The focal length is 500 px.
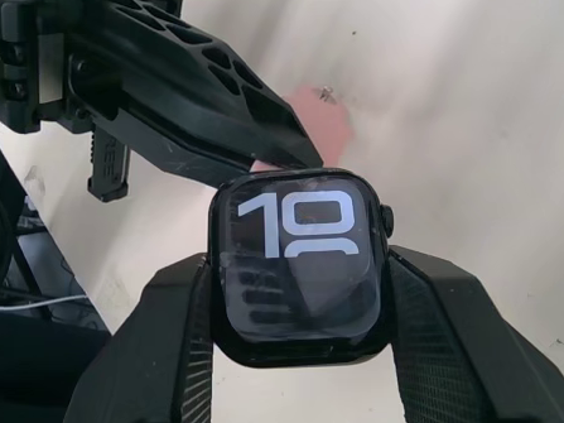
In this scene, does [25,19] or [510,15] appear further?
[510,15]

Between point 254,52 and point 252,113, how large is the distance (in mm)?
129

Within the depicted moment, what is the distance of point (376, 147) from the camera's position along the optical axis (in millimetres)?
183

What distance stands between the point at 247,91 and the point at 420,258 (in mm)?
53

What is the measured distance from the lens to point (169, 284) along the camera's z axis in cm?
8.6

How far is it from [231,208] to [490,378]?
0.05 meters

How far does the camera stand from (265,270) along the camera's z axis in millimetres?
90

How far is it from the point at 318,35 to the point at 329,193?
0.13 m

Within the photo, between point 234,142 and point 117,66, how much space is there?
36 mm

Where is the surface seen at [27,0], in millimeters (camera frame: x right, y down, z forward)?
(-57, -48, 108)

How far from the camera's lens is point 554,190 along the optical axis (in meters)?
0.14

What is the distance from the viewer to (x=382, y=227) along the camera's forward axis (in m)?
0.10

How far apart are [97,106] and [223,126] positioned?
0.04m

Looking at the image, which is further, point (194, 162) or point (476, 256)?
point (476, 256)

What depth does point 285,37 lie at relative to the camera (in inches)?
8.65

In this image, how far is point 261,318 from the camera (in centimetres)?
8.5

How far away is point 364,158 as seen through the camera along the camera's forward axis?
18.5 centimetres

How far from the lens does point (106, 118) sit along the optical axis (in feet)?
0.42

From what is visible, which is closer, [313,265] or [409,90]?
[313,265]

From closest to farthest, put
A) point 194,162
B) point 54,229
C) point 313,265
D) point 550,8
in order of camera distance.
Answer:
point 313,265 → point 194,162 → point 550,8 → point 54,229

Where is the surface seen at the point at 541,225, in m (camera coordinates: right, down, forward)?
(0.073, 0.004, 0.145)

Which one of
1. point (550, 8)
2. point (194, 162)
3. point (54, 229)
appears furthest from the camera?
point (54, 229)

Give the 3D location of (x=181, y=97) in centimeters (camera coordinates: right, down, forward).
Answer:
(-2.3, -2.6, 11.1)
